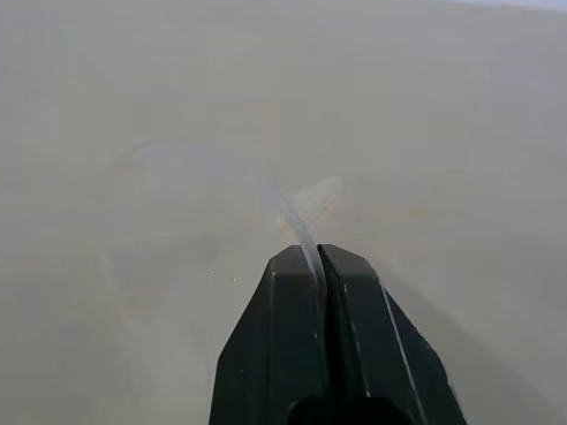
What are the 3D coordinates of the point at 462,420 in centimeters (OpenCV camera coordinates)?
(2.3, 2.7, 5.7)

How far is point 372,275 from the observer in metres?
0.075

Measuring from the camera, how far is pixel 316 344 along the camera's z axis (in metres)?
0.062

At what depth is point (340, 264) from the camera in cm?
7.8

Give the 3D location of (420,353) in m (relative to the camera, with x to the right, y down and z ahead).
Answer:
(0.019, 0.020, 0.063)

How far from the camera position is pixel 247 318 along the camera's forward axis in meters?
0.068

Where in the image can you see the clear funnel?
[205, 202]

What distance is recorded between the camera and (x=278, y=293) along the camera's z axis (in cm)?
7.0

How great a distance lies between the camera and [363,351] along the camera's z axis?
0.062 m

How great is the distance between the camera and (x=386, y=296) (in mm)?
72

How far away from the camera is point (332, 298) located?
0.238 feet
